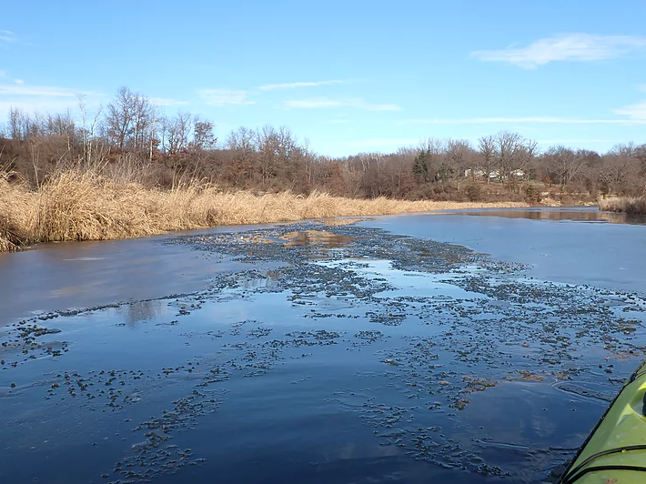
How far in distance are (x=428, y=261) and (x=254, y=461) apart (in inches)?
288

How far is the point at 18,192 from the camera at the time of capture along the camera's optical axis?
12560mm

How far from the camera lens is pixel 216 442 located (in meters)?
2.68

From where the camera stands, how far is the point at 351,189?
55.1m

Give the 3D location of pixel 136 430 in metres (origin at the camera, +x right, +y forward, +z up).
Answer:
(-1.02, 2.80, -1.04)

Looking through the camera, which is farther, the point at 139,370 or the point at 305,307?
the point at 305,307

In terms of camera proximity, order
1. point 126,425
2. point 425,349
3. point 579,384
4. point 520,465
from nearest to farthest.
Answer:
point 520,465 → point 126,425 → point 579,384 → point 425,349

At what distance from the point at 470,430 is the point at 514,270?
6029mm

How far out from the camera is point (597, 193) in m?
63.1

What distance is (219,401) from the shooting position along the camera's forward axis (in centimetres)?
319

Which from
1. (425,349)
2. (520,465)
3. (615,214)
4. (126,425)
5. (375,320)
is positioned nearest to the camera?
(520,465)

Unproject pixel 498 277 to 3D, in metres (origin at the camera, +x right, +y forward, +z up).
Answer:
(2.67, 7.64, -0.53)

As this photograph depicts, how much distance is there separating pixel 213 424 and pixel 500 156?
74996mm

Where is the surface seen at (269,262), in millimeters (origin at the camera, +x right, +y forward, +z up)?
(-961, 9260, -376)

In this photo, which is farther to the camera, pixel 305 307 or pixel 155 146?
pixel 155 146

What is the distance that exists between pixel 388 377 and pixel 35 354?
9.21 ft

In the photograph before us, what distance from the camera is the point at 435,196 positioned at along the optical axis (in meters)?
57.6

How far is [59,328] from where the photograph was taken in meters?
4.87

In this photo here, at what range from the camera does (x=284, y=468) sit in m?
2.43

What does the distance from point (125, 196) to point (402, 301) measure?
10.9 meters

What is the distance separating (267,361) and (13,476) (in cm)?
186

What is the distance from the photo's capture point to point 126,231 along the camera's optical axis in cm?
1424

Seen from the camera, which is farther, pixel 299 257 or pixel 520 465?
pixel 299 257
